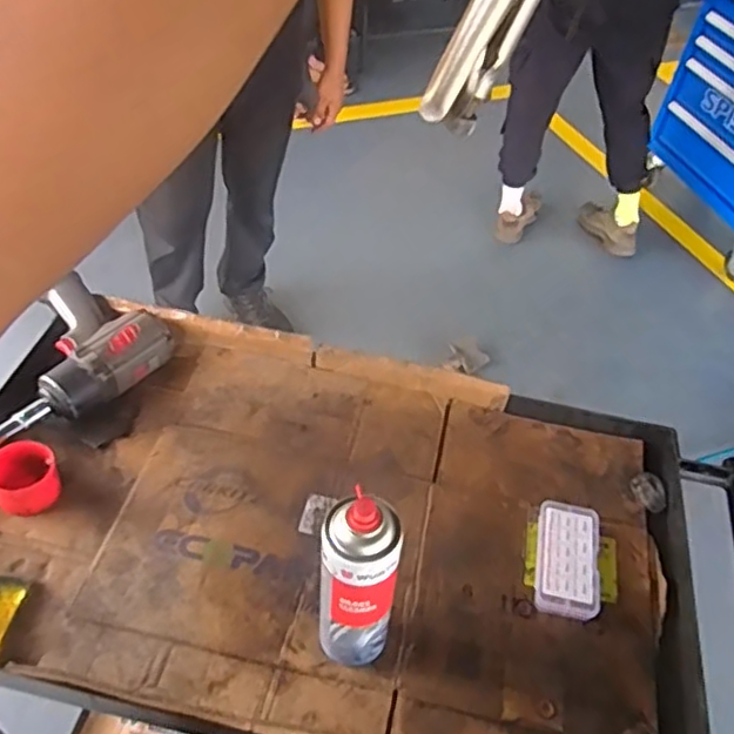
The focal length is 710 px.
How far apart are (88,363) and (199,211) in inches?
36.17

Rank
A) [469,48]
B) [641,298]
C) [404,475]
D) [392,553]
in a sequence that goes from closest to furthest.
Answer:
[469,48] → [392,553] → [404,475] → [641,298]

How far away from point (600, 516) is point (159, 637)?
50.1cm

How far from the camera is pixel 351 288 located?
8.068 feet

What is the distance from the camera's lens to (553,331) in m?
2.238

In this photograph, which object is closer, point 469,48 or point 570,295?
point 469,48

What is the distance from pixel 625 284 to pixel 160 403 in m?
1.900

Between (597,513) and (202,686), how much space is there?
455mm

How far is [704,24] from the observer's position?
241.0cm

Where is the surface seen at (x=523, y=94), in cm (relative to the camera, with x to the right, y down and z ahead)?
(48.1, -83.8, 218.0)

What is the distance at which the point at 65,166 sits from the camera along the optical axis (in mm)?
226

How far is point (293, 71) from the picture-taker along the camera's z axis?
1.584m

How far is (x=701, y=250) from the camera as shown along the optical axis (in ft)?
8.414

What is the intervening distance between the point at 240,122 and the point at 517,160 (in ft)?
3.436

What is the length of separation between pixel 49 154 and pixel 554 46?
2080 millimetres

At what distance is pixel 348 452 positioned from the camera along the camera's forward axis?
2.813 ft

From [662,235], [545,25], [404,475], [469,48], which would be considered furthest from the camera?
[662,235]

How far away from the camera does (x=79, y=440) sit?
0.841 metres

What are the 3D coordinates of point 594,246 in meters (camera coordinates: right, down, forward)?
(0.814, -0.432, 2.524)

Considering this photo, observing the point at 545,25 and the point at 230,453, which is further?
the point at 545,25

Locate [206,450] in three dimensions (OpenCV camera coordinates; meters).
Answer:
(-0.190, 0.098, 0.841)

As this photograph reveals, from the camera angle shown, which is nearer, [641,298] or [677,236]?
[641,298]

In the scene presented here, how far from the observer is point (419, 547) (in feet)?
2.534
